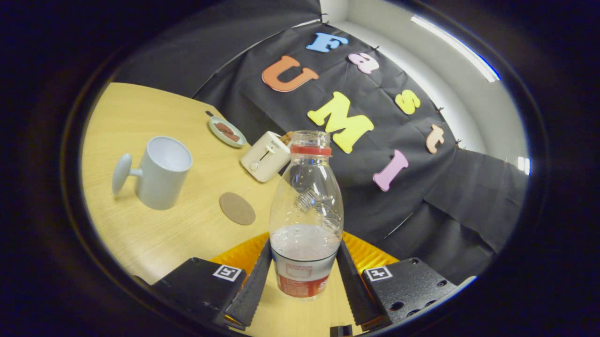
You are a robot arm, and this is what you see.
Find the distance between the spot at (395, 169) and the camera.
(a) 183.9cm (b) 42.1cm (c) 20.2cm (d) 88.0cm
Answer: d
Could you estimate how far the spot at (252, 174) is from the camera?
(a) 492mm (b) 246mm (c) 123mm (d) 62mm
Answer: a
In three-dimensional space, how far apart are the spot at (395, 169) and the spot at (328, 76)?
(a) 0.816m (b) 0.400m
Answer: a
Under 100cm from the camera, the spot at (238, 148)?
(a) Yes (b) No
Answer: a
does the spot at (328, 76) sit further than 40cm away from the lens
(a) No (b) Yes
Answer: b
